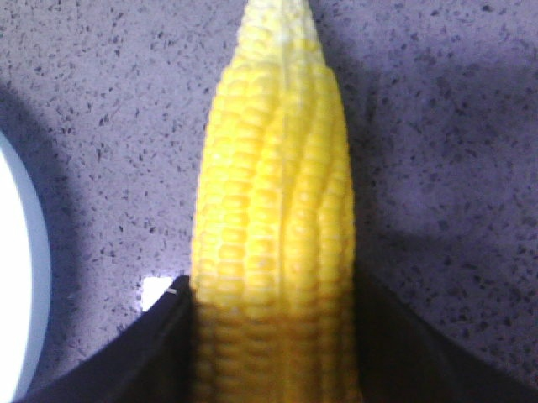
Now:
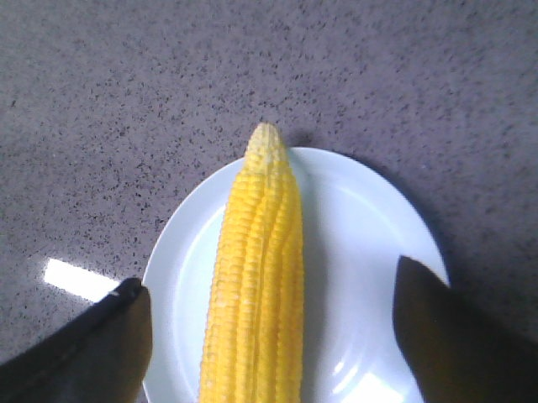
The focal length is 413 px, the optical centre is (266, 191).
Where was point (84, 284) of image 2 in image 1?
out of view
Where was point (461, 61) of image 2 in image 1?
out of view
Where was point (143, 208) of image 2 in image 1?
out of view
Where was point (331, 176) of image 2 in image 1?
out of view
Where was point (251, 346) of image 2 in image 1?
out of view
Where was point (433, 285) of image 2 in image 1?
on the gripper
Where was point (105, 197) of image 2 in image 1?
out of view
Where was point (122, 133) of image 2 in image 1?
out of view
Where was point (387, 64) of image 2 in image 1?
out of view
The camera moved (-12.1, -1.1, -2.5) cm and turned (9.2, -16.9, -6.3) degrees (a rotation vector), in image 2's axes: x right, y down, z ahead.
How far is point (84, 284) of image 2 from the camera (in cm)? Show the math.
Same point in image 1: out of view, so can't triangulate
Estimated depth: about 32.0 cm
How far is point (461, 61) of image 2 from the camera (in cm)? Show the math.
Same point in image 1: out of view, so can't triangulate
Estimated depth: about 22.6 cm
